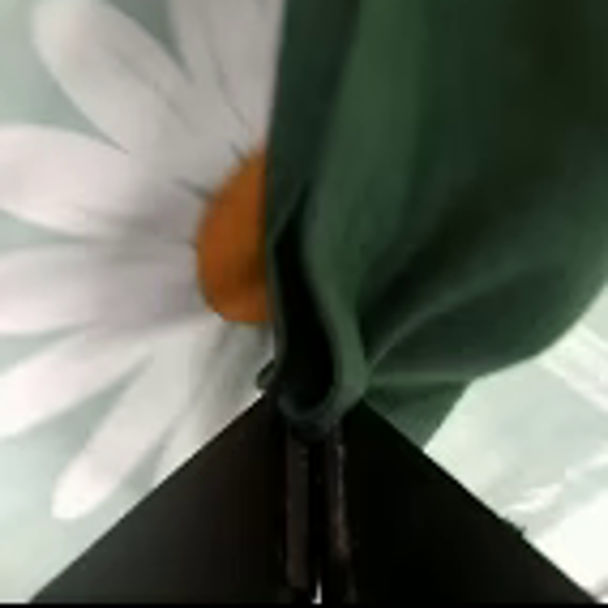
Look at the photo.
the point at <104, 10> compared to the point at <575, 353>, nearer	the point at <104, 10>
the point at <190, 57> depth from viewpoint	15 cm
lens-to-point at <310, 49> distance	15 cm
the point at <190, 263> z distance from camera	17 cm
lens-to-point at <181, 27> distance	15 cm
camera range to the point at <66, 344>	16 cm
